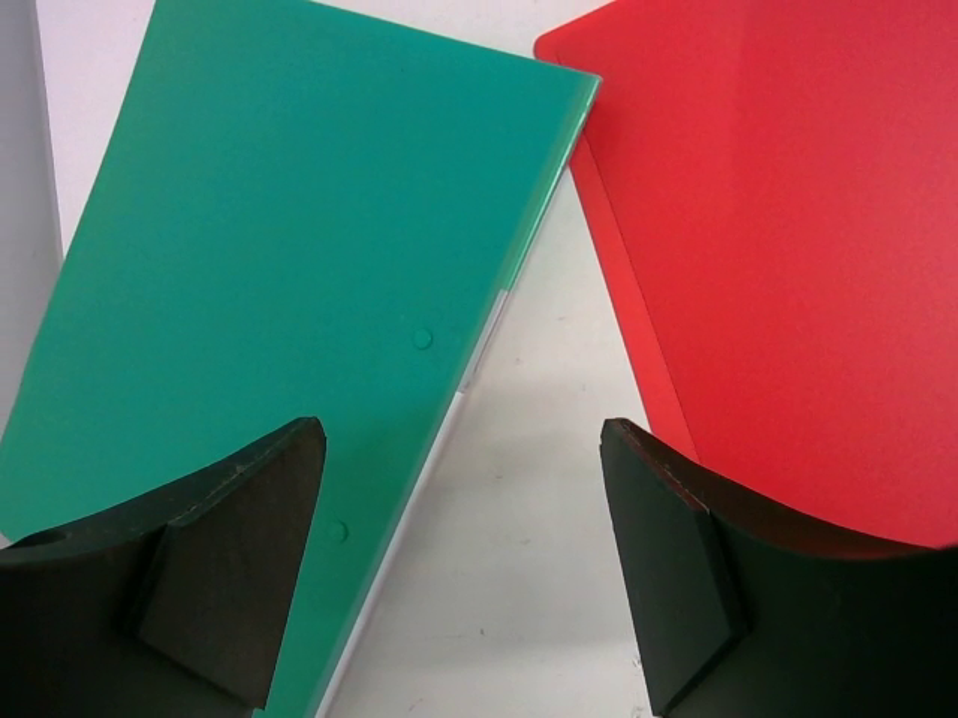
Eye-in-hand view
<question>When the green plastic folder at 327,180 is moved to the red plastic folder at 767,157, does it go right or left in the photo?</question>
<answer>Right</answer>
<question>Would going 6.2 centimetres forward take the gripper's fingertips beyond the green plastic folder at 327,180?</question>
<answer>No</answer>
<question>Would the fingertips undershoot the level of the red plastic folder at 767,157 were the gripper moved 6 centimetres forward along its axis?</question>
<answer>Yes</answer>
